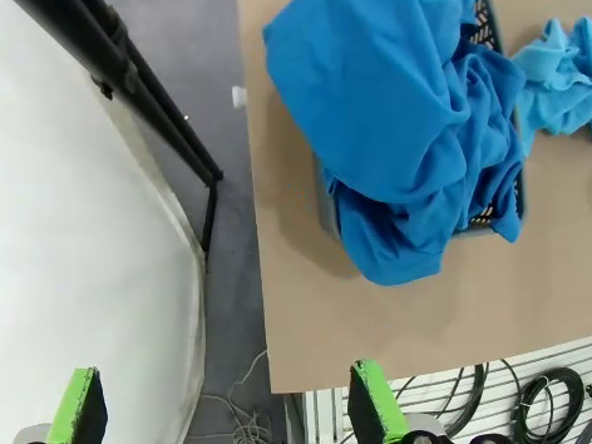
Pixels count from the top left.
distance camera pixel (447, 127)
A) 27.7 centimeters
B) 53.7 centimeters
A) 27.7 centimeters
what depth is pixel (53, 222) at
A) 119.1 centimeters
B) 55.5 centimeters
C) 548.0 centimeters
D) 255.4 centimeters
B) 55.5 centimeters
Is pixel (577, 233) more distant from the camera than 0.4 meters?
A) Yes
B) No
A) Yes
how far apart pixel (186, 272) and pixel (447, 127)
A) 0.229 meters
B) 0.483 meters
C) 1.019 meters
C) 1.019 meters
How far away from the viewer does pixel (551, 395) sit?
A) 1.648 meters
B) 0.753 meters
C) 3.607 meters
B) 0.753 meters
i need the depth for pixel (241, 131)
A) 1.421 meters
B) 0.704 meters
A) 1.421 meters
